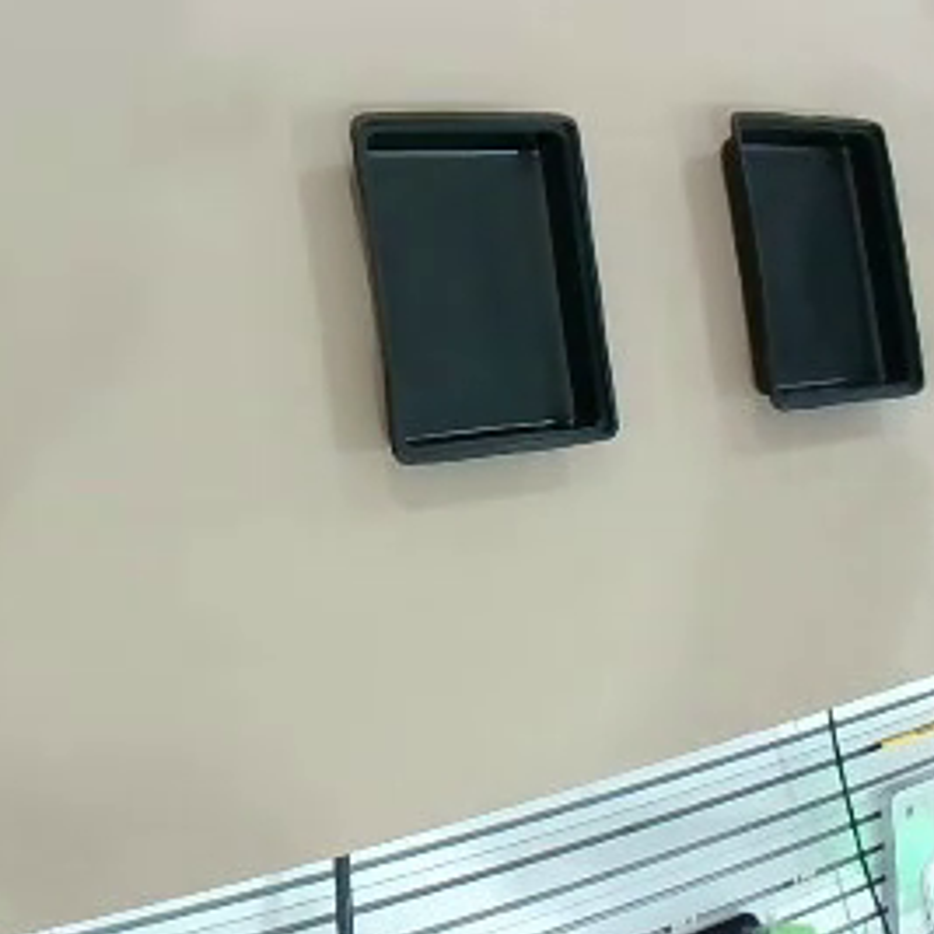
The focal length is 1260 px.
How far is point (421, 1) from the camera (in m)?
0.680
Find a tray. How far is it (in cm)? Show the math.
Location: (470, 197)
Edges: (377, 292), (592, 263)
Size in the image = √((592 − 377)² + (292 − 263)²) = 217 px
Real size ≈ 12.6 cm
Distance from the camera = focal length × real size ÷ size in the image = 1260 × 12.6 ÷ 217 = 73.2 cm
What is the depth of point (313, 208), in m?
0.658
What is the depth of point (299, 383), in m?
0.659
